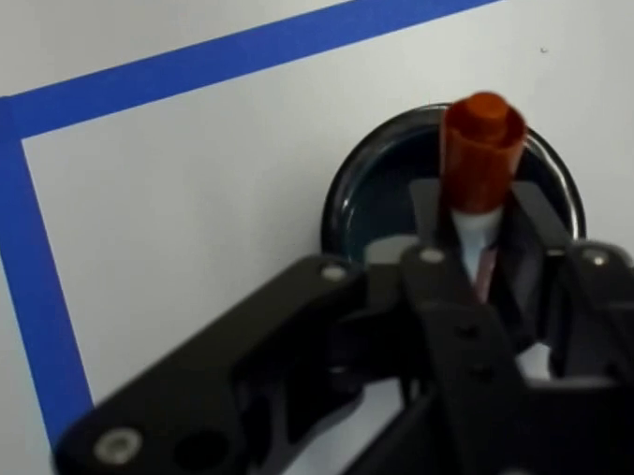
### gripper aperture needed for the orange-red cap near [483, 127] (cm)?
1.8 centimetres

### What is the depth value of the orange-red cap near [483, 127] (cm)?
14.6 centimetres

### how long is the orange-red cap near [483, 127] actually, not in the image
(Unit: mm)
28 millimetres

